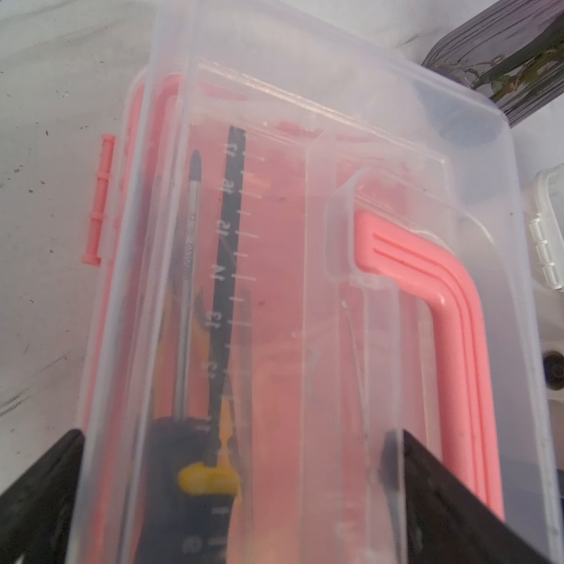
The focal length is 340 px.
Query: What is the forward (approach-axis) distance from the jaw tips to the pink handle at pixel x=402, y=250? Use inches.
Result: roughly 2 inches
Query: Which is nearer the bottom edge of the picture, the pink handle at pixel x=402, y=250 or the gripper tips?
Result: the gripper tips
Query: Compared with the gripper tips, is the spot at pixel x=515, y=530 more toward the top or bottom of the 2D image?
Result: bottom
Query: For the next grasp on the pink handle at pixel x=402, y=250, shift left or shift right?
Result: right
